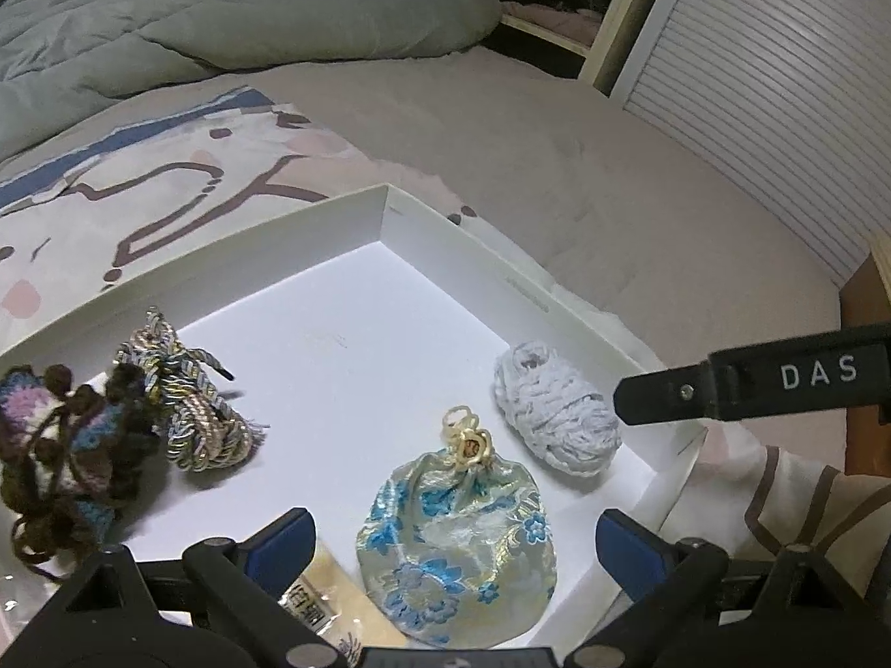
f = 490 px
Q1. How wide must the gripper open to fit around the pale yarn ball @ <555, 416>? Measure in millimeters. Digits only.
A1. 46

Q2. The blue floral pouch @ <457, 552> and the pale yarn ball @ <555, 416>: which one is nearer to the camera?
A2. blue floral pouch

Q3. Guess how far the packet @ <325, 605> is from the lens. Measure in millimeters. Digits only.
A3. 169

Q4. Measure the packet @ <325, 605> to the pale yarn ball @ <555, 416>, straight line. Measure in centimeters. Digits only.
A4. 14.2

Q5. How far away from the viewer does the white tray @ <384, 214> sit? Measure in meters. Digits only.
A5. 0.336

